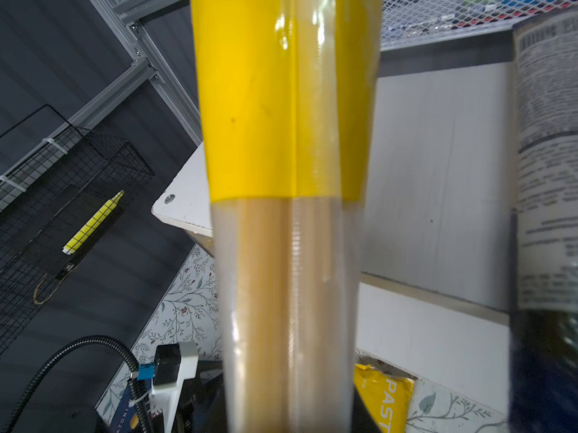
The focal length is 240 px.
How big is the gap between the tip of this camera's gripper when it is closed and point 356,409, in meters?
0.033

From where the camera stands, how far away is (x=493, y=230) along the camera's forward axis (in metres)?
0.130

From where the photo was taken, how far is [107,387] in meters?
0.612

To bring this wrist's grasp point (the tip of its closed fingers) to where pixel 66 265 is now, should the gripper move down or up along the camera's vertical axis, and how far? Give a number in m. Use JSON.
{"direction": "down", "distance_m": 0.024}

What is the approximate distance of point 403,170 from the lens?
17.2 centimetres

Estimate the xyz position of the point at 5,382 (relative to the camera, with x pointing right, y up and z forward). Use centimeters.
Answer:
(-53.4, -29.5, 46.3)

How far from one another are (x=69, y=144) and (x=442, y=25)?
623 mm

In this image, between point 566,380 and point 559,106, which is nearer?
point 566,380

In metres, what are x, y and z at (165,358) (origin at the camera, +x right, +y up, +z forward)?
(-0.142, -0.153, 0.282)

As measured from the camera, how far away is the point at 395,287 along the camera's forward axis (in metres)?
0.137

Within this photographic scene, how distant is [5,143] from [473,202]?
66.2cm

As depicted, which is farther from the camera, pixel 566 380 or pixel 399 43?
pixel 399 43

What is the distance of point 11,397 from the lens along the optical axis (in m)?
0.473

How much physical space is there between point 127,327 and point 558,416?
2.564 ft

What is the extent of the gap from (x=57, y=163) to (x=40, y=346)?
0.350m

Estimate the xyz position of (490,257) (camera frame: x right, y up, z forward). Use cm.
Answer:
(10.3, -2.0, 12.4)

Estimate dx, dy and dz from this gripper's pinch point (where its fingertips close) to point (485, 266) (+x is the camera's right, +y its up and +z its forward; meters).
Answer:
(0.100, 0.025, 0.027)

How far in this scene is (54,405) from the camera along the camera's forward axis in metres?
0.533

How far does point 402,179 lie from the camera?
6.60 inches

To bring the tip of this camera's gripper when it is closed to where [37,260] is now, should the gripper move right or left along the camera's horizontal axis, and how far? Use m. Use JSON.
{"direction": "left", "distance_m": 0.389}

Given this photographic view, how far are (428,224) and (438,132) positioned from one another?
7.8cm

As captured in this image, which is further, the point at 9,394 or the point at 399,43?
the point at 9,394

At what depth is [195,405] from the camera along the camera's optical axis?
62mm

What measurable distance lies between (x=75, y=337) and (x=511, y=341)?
747 mm

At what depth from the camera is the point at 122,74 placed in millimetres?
544

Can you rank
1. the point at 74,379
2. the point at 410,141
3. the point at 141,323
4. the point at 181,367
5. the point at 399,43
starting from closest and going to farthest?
the point at 410,141, the point at 399,43, the point at 181,367, the point at 74,379, the point at 141,323

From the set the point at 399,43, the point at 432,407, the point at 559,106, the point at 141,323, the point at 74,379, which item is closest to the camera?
the point at 559,106
